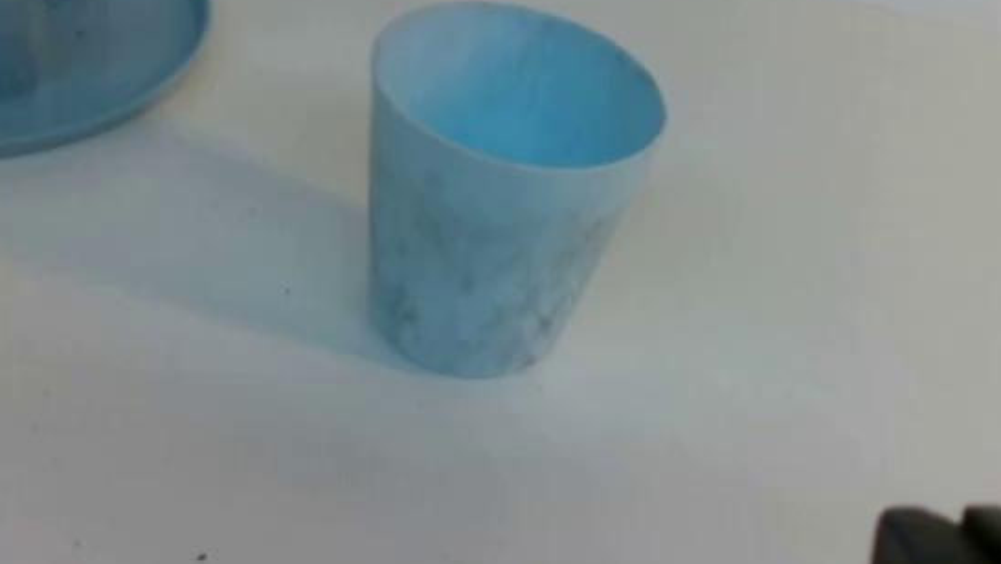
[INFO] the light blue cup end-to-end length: 10.4 cm
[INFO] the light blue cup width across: 6.8 cm
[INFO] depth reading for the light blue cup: 25.9 cm
